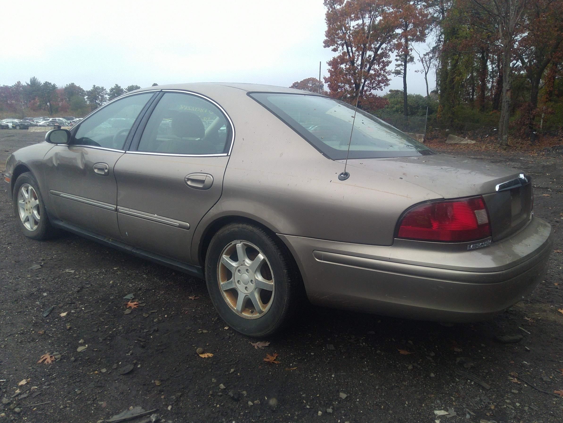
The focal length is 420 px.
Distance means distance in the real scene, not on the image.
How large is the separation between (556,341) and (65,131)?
4236 millimetres

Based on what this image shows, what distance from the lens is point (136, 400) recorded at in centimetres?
212

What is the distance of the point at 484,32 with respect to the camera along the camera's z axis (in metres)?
20.0

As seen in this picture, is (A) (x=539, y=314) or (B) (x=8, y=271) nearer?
(A) (x=539, y=314)

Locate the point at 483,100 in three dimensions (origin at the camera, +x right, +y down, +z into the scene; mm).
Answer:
(11892, -6549, 24796)

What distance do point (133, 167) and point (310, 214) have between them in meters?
1.64

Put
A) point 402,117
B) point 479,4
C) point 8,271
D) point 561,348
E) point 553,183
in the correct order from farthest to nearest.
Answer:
1. point 402,117
2. point 479,4
3. point 553,183
4. point 8,271
5. point 561,348

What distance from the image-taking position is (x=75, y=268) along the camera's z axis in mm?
3777

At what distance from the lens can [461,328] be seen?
2.84m

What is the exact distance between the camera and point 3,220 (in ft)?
17.3

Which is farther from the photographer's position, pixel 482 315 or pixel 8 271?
pixel 8 271

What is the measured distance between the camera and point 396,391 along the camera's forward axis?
2.19 metres

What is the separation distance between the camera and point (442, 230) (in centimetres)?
202

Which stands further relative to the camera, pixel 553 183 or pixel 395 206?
pixel 553 183

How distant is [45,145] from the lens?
4.27 metres

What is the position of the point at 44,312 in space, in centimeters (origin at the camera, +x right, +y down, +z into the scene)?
(-166, 71, 299)

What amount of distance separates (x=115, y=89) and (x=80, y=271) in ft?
225

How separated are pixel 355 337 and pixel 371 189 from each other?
1.08 m

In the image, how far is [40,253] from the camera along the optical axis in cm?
414

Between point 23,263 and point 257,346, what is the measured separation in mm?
2547

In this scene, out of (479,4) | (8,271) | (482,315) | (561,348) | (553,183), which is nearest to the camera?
(482,315)

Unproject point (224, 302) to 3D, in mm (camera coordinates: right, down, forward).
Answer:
(-371, 595, 2774)

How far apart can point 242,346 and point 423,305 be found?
1139 mm
